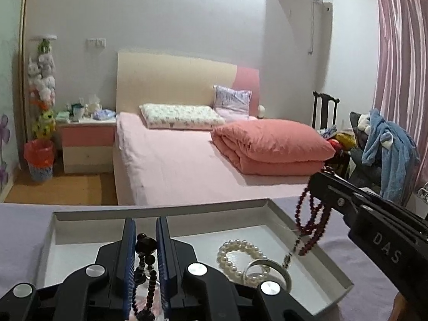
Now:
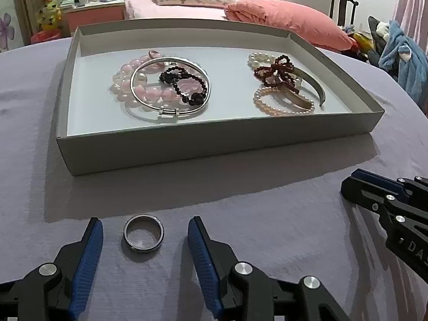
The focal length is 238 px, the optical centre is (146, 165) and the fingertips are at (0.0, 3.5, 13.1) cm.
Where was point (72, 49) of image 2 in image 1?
[48, 235]
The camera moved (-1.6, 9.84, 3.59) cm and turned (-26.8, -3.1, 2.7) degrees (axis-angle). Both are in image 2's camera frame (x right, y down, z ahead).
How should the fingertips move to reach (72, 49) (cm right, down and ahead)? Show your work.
Match in image 1: (48, 235)
Lens distortion: too large to triangulate
Depth: about 21.0 cm
Right of the camera: about -7.4 cm
Down from the camera: about -11.6 cm
Offset = (right, down, depth) - fingertips = (-7.4, -11.6, 21.0) - (0.0, 3.5, 13.1) = (-7.4, -15.1, 7.9) cm
Between the fingers? no
